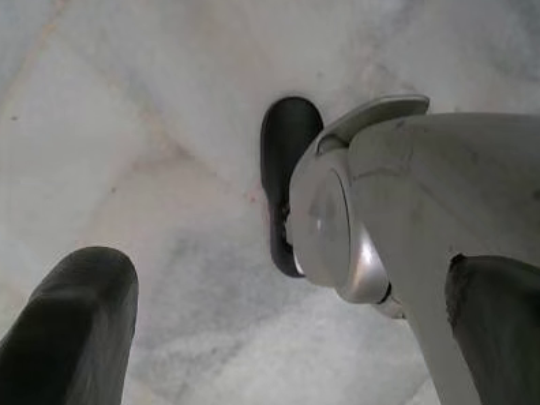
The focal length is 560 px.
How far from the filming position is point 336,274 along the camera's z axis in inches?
11.37

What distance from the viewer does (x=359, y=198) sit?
9.64 inches

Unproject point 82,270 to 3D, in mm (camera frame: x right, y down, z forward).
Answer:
(-30, 11, 86)

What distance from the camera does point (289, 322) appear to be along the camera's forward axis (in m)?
0.624

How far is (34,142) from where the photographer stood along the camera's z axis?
0.573 meters

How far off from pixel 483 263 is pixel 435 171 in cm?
8.7

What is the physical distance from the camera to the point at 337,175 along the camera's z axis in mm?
278

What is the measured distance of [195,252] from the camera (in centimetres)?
60.4

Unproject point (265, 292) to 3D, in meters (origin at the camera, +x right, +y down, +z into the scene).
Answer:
(-0.005, 0.101, 0.617)

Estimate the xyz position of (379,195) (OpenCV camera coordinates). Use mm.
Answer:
(43, -3, 221)

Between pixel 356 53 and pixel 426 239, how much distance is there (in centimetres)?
44.0

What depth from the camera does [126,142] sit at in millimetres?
580

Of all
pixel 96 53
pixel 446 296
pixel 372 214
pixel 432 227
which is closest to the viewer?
pixel 446 296

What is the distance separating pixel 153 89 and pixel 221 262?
0.199 metres

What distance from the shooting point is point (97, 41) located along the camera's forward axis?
561 millimetres

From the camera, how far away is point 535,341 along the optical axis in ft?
0.244

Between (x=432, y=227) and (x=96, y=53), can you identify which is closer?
(x=432, y=227)

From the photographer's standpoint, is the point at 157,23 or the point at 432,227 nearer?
the point at 432,227

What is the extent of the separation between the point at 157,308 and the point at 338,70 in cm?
32.6

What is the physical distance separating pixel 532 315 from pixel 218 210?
53.1 centimetres

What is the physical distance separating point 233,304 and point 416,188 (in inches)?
17.84

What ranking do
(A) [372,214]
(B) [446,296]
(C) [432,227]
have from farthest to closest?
(A) [372,214] → (C) [432,227] → (B) [446,296]

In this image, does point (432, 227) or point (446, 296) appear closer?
point (446, 296)
